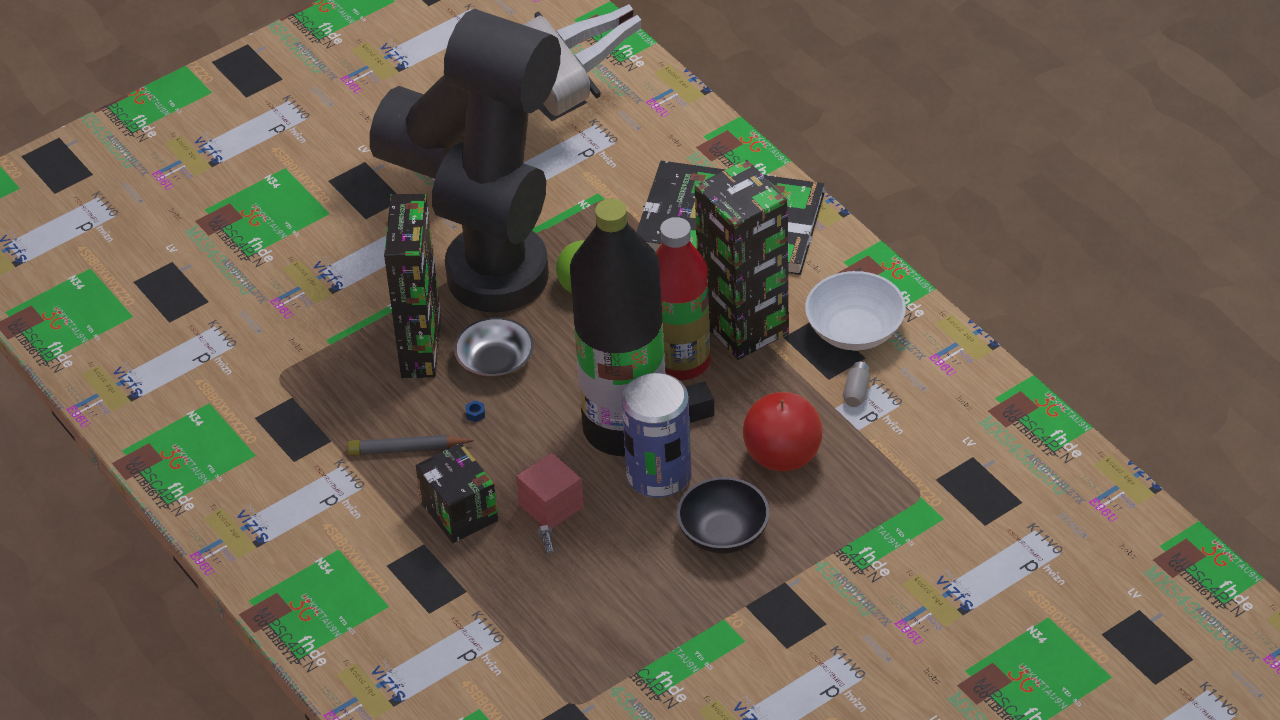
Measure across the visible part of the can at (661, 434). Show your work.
Real span ~ 6.4 cm
Opposite edges: (624, 436), (689, 434)
Apparent span = sqrt((689 - 624)**2 + (436 - 434)**2) = 65 px
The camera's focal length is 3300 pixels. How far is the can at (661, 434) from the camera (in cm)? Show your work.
Distance = focal length * real span / apparent span = 3300 * 6.4 / 65 = 324.9 cm
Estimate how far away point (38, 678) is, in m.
4.074
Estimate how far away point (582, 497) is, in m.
3.307
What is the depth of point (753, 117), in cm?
470.4
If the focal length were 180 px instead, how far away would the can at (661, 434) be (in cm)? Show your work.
Distance = focal length * real span / apparent span = 180 * 6.4 / 65 = 17.7 cm
